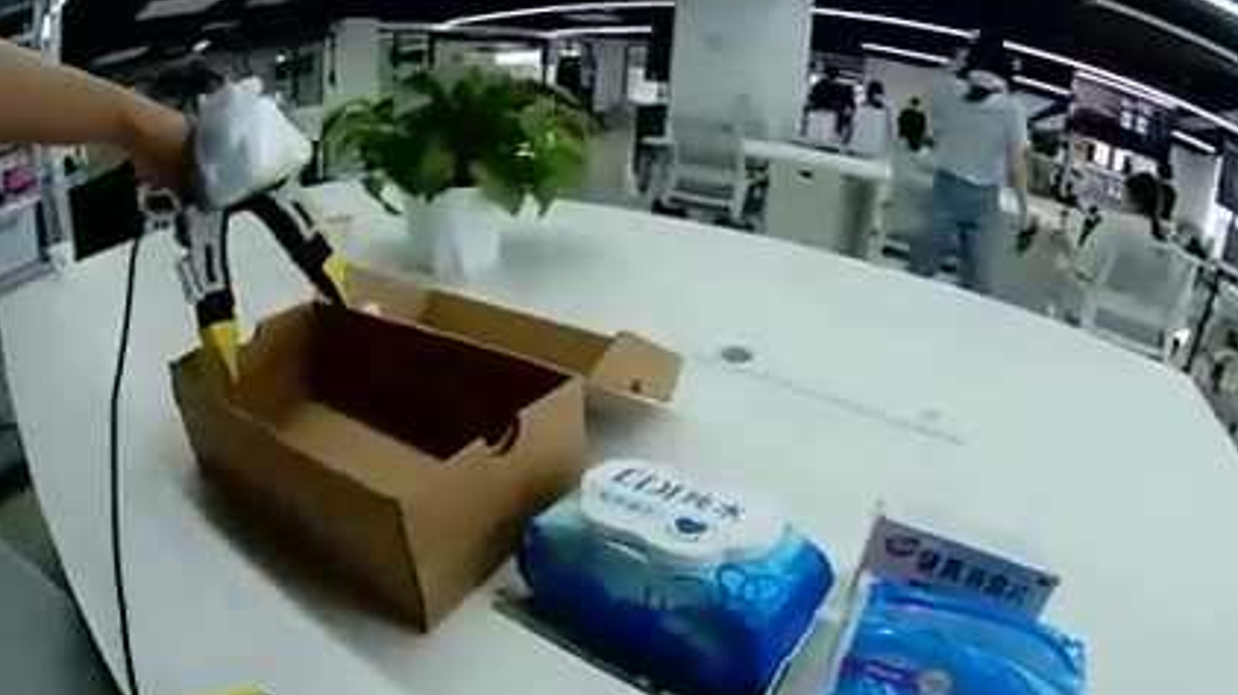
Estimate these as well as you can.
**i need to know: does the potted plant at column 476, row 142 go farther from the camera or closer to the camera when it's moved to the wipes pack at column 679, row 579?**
Closer

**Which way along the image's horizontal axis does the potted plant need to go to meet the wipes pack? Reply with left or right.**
Right

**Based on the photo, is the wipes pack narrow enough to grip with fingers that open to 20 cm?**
Yep

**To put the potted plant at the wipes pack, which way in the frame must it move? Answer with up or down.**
Down

